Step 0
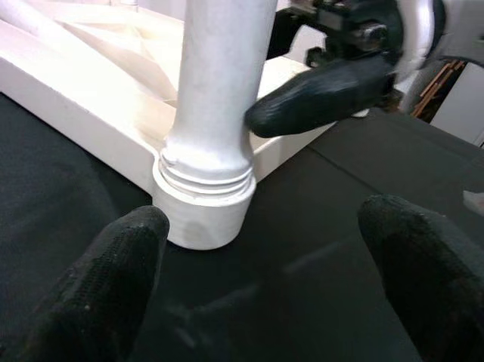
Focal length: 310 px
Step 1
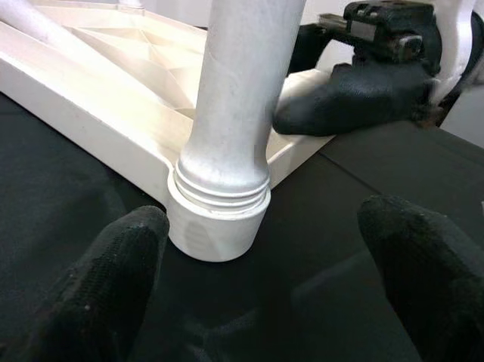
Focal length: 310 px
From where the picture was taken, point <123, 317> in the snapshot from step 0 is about 0.067 metres away.
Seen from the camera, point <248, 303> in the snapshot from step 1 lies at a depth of 0.158 metres.
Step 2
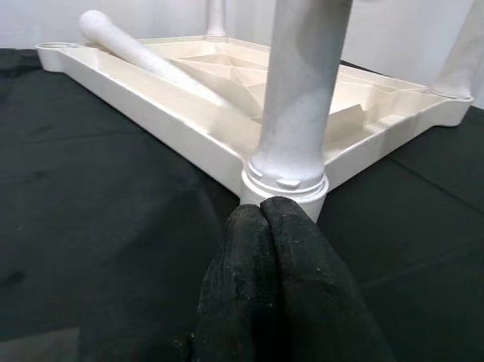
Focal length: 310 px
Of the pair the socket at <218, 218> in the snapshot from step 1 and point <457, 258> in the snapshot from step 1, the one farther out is the socket at <218, 218> in the snapshot from step 1.
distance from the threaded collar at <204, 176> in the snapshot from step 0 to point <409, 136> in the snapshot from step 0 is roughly 0.390 metres
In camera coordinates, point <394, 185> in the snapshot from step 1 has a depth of 0.303 metres.
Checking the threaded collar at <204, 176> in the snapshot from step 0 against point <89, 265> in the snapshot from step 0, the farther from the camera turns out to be the threaded collar at <204, 176> in the snapshot from step 0.
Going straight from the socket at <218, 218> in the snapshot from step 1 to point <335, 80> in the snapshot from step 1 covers 0.080 metres.
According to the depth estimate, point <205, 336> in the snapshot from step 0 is 0.146 metres from the camera.
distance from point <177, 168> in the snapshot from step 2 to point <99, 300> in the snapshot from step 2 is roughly 0.121 metres
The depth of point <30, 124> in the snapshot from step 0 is 0.253 metres.
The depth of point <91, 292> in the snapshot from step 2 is 0.149 metres.
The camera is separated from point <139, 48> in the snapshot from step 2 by 0.396 metres.
